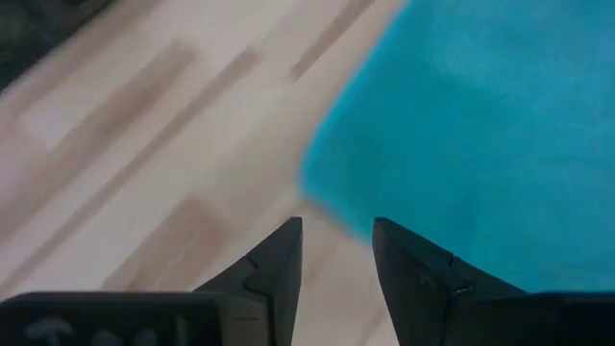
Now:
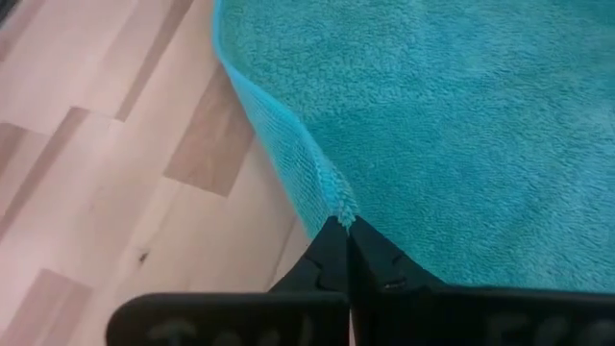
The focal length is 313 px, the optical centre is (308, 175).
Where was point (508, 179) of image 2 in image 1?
out of view
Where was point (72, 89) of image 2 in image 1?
[250, 35]
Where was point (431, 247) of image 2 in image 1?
hidden
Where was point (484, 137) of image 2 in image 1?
out of view
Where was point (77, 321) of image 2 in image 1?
[212, 259]
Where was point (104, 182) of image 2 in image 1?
[263, 137]
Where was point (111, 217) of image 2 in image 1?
[263, 174]
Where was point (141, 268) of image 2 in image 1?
hidden
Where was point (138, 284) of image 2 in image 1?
hidden
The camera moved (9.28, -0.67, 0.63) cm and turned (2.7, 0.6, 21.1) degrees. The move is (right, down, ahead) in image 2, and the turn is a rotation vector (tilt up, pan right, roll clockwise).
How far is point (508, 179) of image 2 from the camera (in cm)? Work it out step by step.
Same point in image 1: out of view, so can't triangulate
Depth by eye ~ 17.2 cm
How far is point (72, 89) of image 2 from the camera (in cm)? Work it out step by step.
Same point in image 1: (250, 35)
Lens distortion: small
With the camera's turn undone = (250, 35) rotated by (-2.7, -0.6, -21.1) degrees = (205, 82)
Shift in x = 205 - 72 = 133 px
Pixels from centre = 205 - 308 = -103 px
Depth = (focal length * move right - pixels from centre * move ahead) / shift = (313 * 9.28 - (-103) * 0.63) / 133 = (2904.64 - (-64.89)) / 133 = 2969.53 / 133 = 22.3 cm
